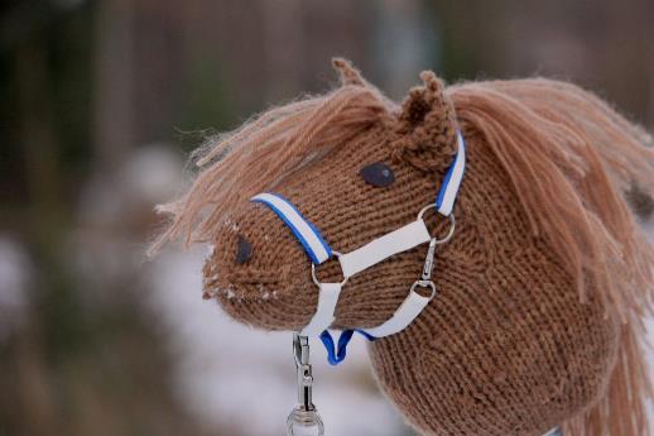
How far is the silver metal ring seen at (451, 224) from me, looking through this camera in meters? Answer: 1.096m
Work out how far the spot at (308, 120) is from the camera's viewpoint. Measure in meters. Answer: 1.107m
What depth would a depth sensor at the camera report for the spot at (445, 220) in meters? Answer: 1.096m
